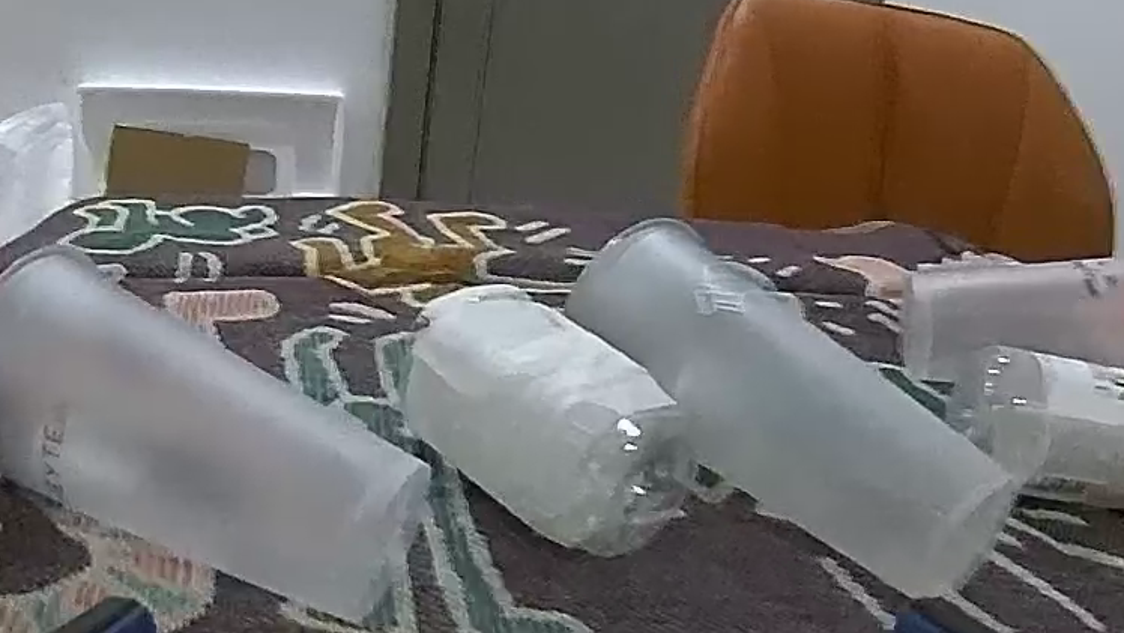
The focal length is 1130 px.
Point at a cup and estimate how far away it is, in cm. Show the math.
Location: (119, 412)
Edge pixels: (145, 538), (221, 346)
Apparent span = sqrt((221 - 145)^2 + (538 - 346)^2) = 206 px
Real span ≈ 6.6 cm
Distance from the camera = focal length * real span / apparent span = 1130 * 6.6 / 206 = 36.2 cm
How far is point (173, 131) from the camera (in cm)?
177.0
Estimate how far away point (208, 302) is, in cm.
53.4
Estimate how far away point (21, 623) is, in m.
0.31
